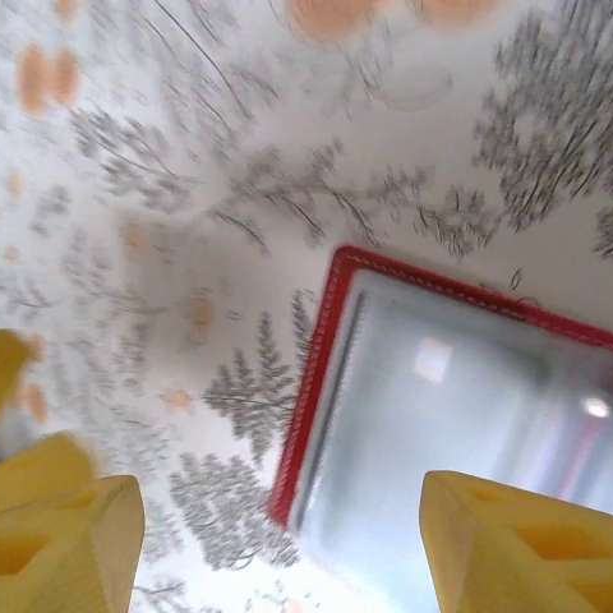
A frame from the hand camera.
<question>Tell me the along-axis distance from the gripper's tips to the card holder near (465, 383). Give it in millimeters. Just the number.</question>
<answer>46</answer>
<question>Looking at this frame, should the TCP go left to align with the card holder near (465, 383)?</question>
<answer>no</answer>
